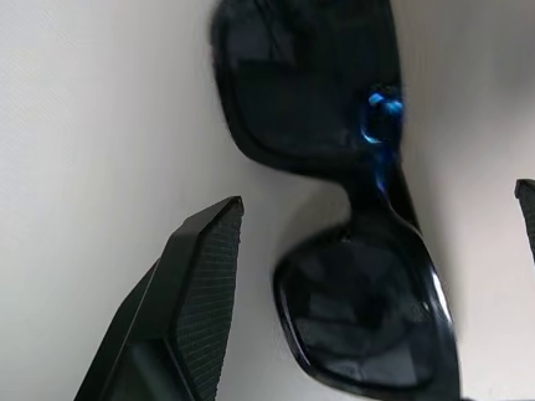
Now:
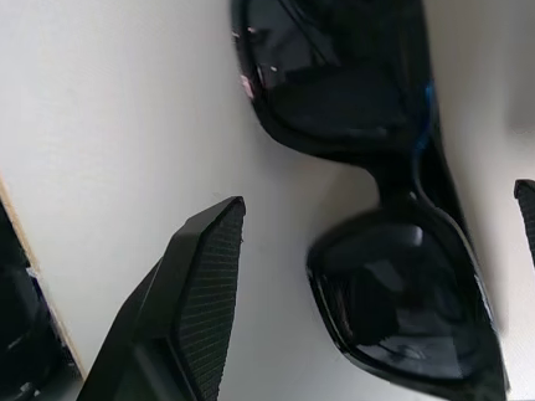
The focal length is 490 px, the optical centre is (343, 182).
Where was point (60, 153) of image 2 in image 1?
[16, 121]
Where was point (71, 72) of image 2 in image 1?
[58, 43]
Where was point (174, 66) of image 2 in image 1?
[172, 67]
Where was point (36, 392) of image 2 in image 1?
out of view
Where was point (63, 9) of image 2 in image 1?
out of view
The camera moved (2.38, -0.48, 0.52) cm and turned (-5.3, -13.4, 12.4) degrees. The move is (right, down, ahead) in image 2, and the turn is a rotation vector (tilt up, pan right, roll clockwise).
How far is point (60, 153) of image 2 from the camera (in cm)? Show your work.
Same point in image 1: (16, 121)
Lens distortion: small
Corrected for the turn = (16, 121) rotated by (5.3, 13.4, -12.4) degrees = (150, 137)
Disparity in x = 150 - 60 = 90 px
Pixels from centre = 150 - 343 = -193 px
Depth = (focal length · move right - pixels from centre · move ahead) / disparity = (490 · 2.38 - (-193) · 0.52) / 90 = (1166.2 - (-100.36)) / 90 = 1266.56 / 90 = 14.1 cm
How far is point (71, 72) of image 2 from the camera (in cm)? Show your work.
Same point in image 1: (58, 43)
Lens distortion: small
Corrected for the turn = (58, 43) rotated by (5.3, 13.4, -12.4) degrees = (165, 59)
Disparity in x = 165 - 71 = 94 px
Pixels from centre = 165 - 343 = -178 px
Depth = (focal length · move right - pixels from centre · move ahead) / disparity = (490 · 2.38 - (-178) · 0.52) / 94 = (1166.2 - (-92.56)) / 94 = 1258.76 / 94 = 13.4 cm
